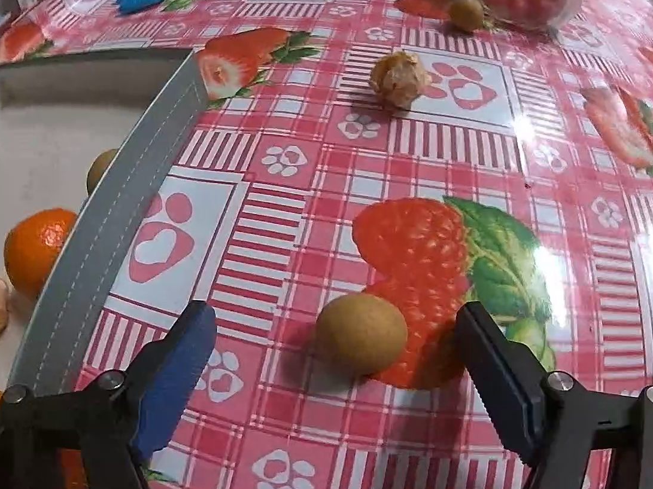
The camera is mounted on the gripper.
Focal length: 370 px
Prompt: 1 cm of clearance, enough for the brown kiwi seen at (361, 333)?
1: Yes
2: No
Response: 2: No

Prompt: Give me the direct distance from the peeled mandarin seen at (397, 79) to the grey tray seen at (115, 211).
1: 21.7 cm
2: 13.3 cm
Response: 2: 13.3 cm

Prompt: Which is farther away in this picture, the grey tray seen at (115, 211) or the brown kiwi seen at (361, 333)?
1: the grey tray
2: the brown kiwi
Response: 1: the grey tray

Prompt: Could you estimate how far the peeled mandarin seen at (397, 79) is from the camera?
1: 16.2 cm
2: 28.9 cm
Response: 1: 16.2 cm

